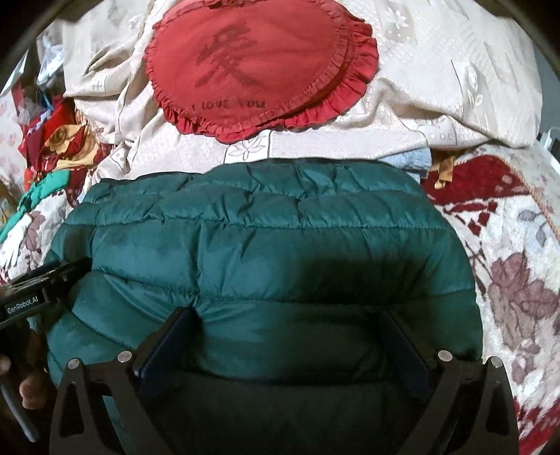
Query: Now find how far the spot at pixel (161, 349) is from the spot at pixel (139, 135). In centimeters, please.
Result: Looks like 50.9 centimeters.
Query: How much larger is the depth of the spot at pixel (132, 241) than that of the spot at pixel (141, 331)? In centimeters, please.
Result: Estimated 2.3 centimeters.
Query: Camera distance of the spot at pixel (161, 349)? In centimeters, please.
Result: 7.1 centimeters, roughly.
